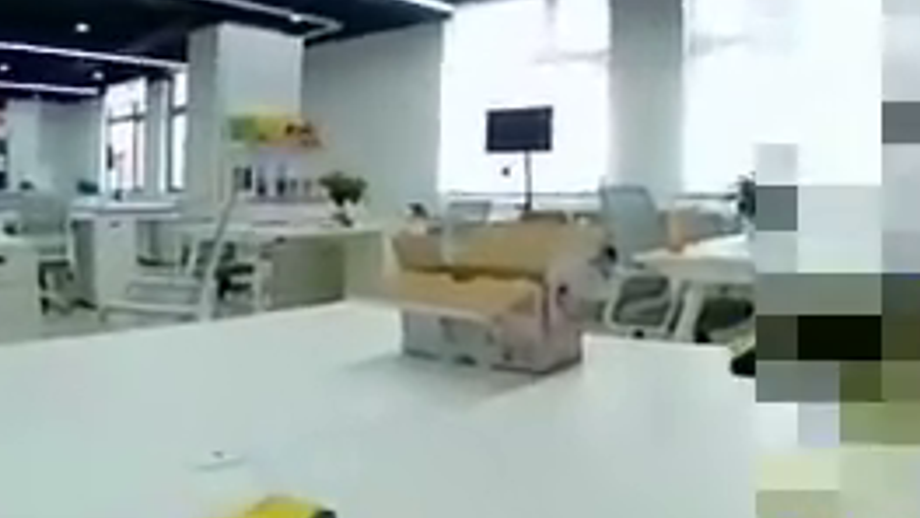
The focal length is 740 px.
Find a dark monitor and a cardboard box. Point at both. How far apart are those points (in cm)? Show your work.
Dark monitor: at (512, 127), depth: about 651.4 cm
Cardboard box: at (487, 295), depth: about 96.5 cm
Difference across the image: about 53.6 cm
Depth difference = 651.4 - 96.5 = 554.9 cm
Distance = sqrt(difference across the image^2 + depth difference^2) = sqrt(53.6^2 + 554.9^2) = 557.5 cm
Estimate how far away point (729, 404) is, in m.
0.829
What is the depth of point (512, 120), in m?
6.519
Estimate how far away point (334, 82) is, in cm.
789.2
